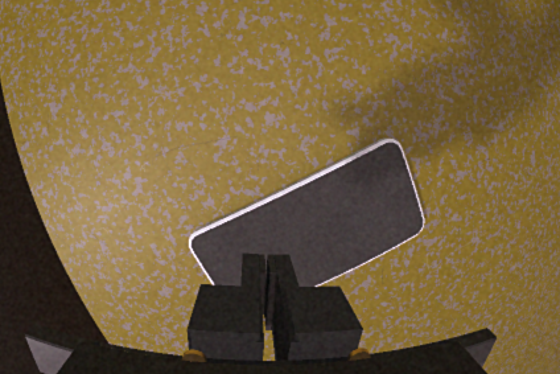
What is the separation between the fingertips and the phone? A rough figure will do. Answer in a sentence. It measures 86 mm.
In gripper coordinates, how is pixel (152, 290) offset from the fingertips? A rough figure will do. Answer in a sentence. That's 79 mm left, 63 mm down and 93 mm forward.
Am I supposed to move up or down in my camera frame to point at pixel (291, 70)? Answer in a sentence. It's up.
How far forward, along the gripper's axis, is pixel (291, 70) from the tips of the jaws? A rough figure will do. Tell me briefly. 81 mm forward.
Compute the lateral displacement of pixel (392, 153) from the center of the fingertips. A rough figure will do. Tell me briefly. 85 mm right, more or less.
